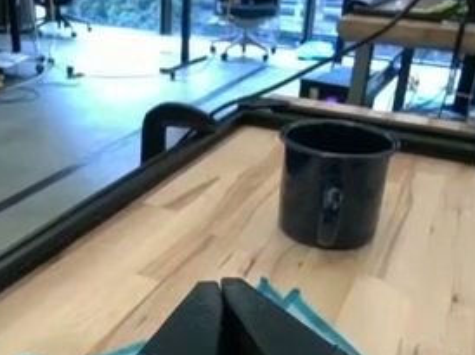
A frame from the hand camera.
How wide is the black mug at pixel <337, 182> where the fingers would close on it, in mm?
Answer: 87 millimeters, roughly.
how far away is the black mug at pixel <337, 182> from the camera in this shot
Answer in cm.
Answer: It's about 46.7 centimeters away.
